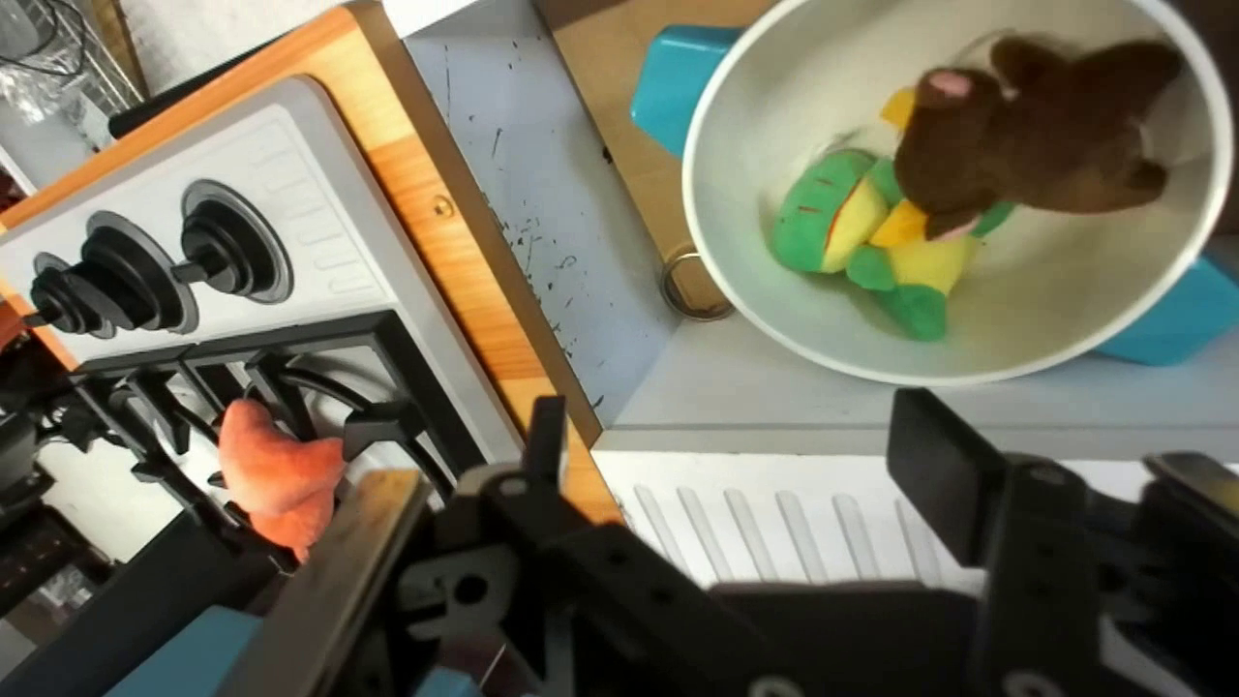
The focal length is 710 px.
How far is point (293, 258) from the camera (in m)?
0.25
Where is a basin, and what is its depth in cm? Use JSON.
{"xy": [537, 207], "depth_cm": 25.2}
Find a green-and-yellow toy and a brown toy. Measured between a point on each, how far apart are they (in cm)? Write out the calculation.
Green-and-yellow toy: pixel (842, 218), depth ≈ 22.6 cm
Brown toy: pixel (1045, 127), depth ≈ 17.8 cm
Offset in the image plane ≈ 3.8 cm
Depth offset = 22.6 - 17.8 = 4.8 cm
Straight-line distance = sqrt(offset in the image plane^2 + depth offset^2) = sqrt(3.8^2 + 4.8^2) = 6.1 cm
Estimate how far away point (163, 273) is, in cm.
28.6
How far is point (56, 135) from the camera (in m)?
1.07
